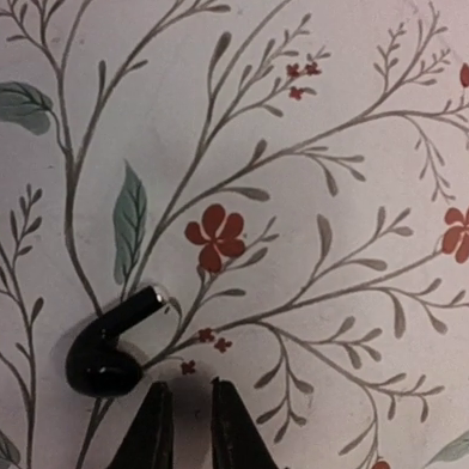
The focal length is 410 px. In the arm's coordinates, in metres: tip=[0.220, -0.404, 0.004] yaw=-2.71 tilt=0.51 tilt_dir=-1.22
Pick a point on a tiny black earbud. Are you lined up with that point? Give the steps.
Tiny black earbud: pixel (101, 370)
Where the gripper would land: (192, 393)
Error right in the image ≈ -0.023 m
Error up in the image ≈ 0.008 m
Image right, in the arm's axes = (cos(yaw), sin(yaw)) = (cos(-2.71), sin(-2.71)) = (-0.908, -0.418)
Image up, in the arm's axes = (-sin(yaw), cos(yaw)) = (0.418, -0.908)
Move = error right × image right + error up × image up = -0.023 × (-0.908, -0.418) + 0.008 × (0.418, -0.908) = (0.024, 0.002) m
Target = tip + move = (0.220, -0.404) + (0.024, 0.002) = (0.244, -0.402) m
Length of the move = √(0.024² + 0.002²) = 0.024 m
Lined up (within 0.02 m)? 0.024 ≥ 0.02, so no
